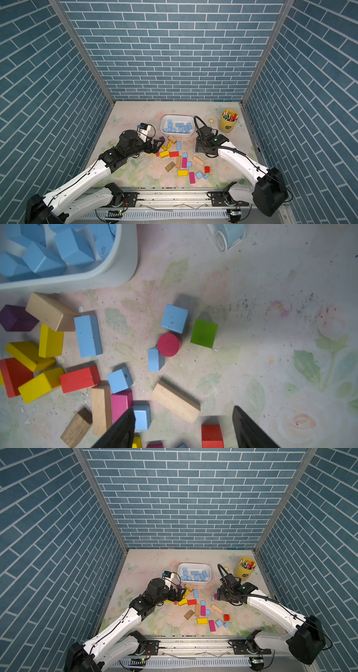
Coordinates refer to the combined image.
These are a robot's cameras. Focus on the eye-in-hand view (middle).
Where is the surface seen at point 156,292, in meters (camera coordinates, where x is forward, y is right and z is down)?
(0.194, -0.037, -0.068)

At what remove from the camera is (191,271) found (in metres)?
0.186

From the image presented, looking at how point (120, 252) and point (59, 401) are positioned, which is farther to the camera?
point (59, 401)

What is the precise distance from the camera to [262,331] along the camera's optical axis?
0.590 ft

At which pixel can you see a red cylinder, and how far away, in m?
(168, 344), 0.166 m

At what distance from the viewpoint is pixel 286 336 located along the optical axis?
0.177m

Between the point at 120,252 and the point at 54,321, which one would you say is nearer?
the point at 120,252

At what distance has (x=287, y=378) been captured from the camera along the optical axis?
180mm

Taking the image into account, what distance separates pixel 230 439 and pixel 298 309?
20.3 cm

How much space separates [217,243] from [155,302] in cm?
11.5

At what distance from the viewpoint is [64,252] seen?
0.574 ft

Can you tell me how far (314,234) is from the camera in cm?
16.4

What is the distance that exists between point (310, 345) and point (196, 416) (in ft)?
0.606

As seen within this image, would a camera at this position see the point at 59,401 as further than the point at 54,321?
Yes

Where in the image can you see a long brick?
[88, 336]

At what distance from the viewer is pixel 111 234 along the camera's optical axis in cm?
18.0

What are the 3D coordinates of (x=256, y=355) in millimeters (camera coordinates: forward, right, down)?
(183, 110, 21)

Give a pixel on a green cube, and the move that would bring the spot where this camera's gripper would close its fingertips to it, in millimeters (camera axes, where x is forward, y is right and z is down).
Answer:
(204, 333), offset (65, 29, -58)

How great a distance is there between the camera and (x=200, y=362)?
0.193 m
